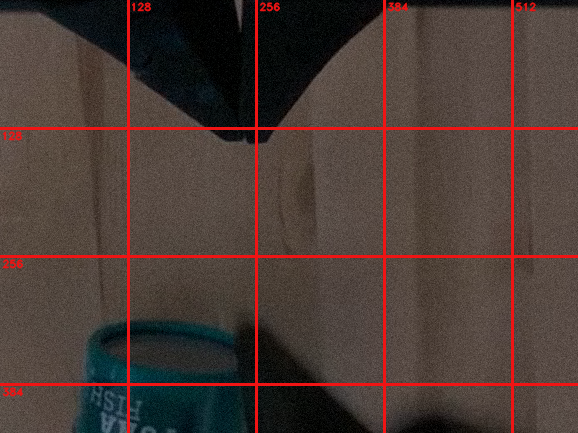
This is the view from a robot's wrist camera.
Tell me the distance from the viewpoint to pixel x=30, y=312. 23.3 centimeters
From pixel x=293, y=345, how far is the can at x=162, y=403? 7.9 centimeters
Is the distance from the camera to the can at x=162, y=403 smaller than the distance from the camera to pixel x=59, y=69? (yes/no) Yes
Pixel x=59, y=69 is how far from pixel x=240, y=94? 17.6 centimeters
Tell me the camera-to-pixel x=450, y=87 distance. 23.3 centimeters
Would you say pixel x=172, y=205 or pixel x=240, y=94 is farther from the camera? Pixel x=172, y=205
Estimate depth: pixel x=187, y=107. 8.8 centimeters
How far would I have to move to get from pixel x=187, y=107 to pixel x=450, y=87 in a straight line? 17.2 centimeters
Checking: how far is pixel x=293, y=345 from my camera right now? 23.6 centimeters
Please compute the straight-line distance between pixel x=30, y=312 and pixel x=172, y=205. 7.6 centimeters
